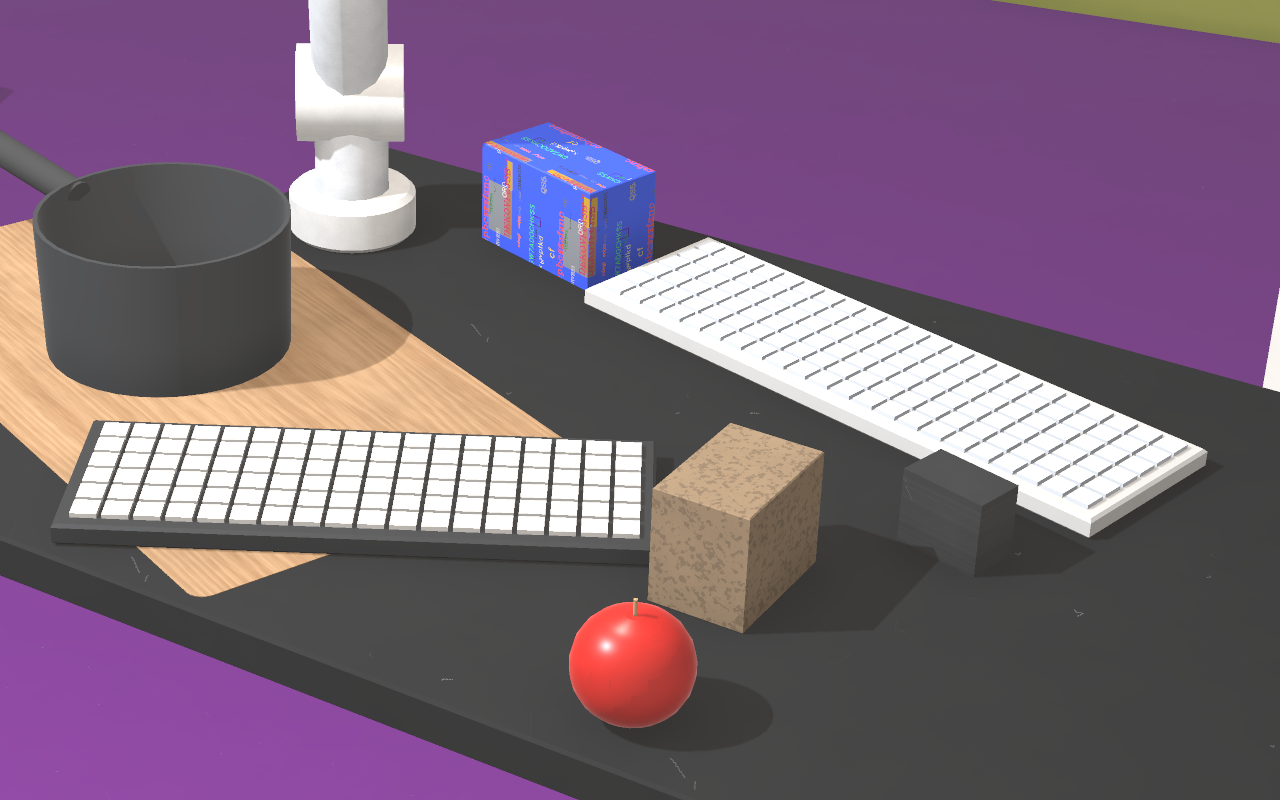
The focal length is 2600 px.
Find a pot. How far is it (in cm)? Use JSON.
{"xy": [159, 306], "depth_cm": 167.5}
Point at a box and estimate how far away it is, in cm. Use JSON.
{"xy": [734, 526], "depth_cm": 146.0}
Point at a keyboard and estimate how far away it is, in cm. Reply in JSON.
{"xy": [900, 382], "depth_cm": 173.0}
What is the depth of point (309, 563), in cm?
153.9
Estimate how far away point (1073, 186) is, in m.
4.094
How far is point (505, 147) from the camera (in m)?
1.899
